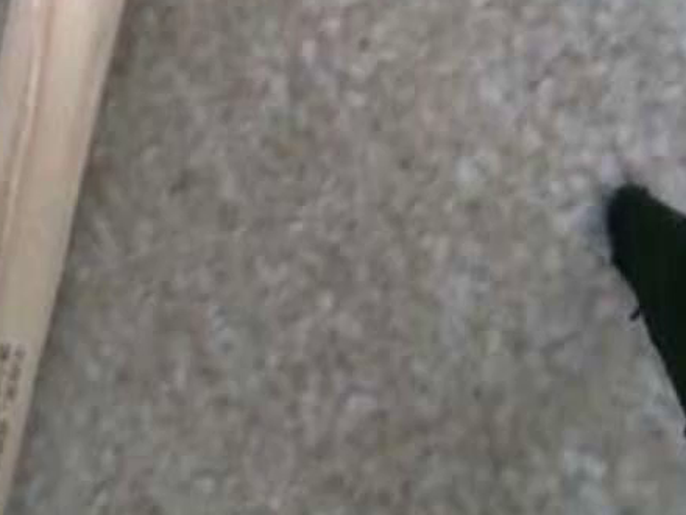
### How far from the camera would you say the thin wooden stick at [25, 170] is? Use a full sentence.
The camera is separated from the thin wooden stick at [25, 170] by 10.3 centimetres.

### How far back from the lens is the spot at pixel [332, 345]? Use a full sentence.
Measured from the camera, the spot at pixel [332, 345] is 11.9 centimetres away.

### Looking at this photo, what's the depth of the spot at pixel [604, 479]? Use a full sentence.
In this image, the depth of the spot at pixel [604, 479] is roughly 12.5 centimetres.

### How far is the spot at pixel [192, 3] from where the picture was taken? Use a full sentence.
From the lens, the spot at pixel [192, 3] is about 11.4 centimetres away.

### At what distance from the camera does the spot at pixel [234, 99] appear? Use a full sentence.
The scene depth at the spot at pixel [234, 99] is 11.5 centimetres.

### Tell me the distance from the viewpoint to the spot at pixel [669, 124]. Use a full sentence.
The camera sees the spot at pixel [669, 124] at a depth of 12.3 centimetres.

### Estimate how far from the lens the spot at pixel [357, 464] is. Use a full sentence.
The camera is separated from the spot at pixel [357, 464] by 12.1 centimetres.

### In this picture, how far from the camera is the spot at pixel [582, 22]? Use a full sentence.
The spot at pixel [582, 22] lies at roughly 12.1 centimetres from the camera.

